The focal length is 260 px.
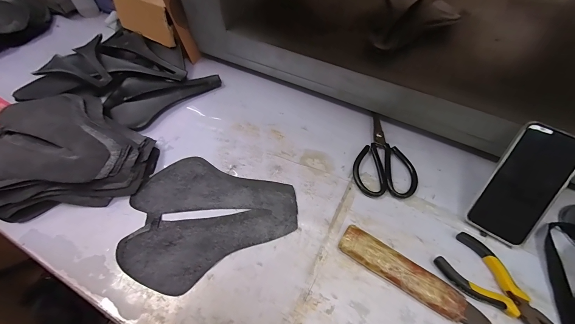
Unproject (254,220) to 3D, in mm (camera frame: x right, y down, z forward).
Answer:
(-49, 86, 381)

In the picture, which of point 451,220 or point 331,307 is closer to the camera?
point 331,307

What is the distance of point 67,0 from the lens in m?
0.68

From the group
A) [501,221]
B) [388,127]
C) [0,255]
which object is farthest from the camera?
[0,255]

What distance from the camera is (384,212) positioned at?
1.281 ft

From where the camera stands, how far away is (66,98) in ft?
1.54

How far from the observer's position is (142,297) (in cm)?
33.1

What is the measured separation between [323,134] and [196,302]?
0.33 m

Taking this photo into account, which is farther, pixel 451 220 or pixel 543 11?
pixel 543 11

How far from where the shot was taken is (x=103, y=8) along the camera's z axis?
0.69 metres

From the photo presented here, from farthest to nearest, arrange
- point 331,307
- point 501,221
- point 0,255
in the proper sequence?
point 0,255 > point 501,221 > point 331,307

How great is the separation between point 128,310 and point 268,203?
22.2 centimetres

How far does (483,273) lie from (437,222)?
3.15 inches

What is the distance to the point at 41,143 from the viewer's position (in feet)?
1.32

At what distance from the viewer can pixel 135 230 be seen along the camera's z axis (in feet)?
1.23

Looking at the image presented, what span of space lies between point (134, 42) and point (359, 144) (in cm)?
53.6

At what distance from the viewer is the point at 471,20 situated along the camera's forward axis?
48.6 centimetres

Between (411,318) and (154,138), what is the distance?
48.0 centimetres

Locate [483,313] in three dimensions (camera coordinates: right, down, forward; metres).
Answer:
(0.241, 0.186, 0.317)

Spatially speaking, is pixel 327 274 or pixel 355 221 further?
pixel 355 221

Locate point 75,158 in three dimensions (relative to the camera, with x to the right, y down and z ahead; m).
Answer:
(-0.319, -0.005, 0.390)

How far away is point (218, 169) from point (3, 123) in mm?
363

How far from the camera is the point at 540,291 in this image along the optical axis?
328mm
